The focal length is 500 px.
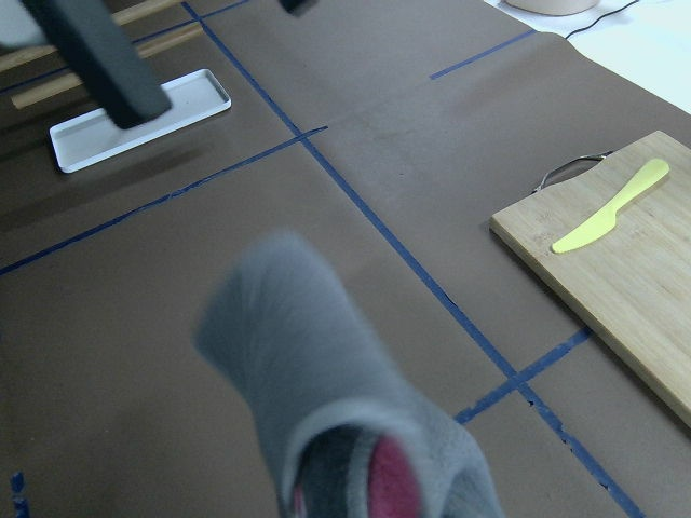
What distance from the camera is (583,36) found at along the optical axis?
2.785ft

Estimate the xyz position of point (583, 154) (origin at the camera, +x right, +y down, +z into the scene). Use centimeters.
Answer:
(27.3, -11.8, 57.5)

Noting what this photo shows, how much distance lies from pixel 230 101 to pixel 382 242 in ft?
1.12

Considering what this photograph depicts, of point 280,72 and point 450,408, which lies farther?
point 280,72

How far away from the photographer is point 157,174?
63.0cm

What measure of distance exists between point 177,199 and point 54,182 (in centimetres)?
18.0

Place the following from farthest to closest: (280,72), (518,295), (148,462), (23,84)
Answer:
1. (23,84)
2. (280,72)
3. (518,295)
4. (148,462)

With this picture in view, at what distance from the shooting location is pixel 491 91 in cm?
66.6

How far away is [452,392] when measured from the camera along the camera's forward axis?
0.42m

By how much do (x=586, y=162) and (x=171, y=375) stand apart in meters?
0.50

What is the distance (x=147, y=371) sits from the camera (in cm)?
46.1

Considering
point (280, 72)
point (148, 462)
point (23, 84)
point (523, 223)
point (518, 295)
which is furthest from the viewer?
point (23, 84)

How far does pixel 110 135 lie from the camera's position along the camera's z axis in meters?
0.69

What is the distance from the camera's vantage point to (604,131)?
1.953 ft

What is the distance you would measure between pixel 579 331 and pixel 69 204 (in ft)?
1.92

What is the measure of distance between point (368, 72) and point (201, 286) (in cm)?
40.4

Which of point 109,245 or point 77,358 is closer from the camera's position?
point 77,358

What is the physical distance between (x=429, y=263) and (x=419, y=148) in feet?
0.58

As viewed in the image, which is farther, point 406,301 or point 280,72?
point 280,72

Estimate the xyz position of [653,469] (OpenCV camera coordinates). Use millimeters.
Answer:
(227, 158, 368)

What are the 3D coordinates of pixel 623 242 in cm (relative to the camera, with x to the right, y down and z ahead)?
(26.4, -1.4, 47.6)

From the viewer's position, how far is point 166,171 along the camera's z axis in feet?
2.08

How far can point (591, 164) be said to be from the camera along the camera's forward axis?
56.4cm
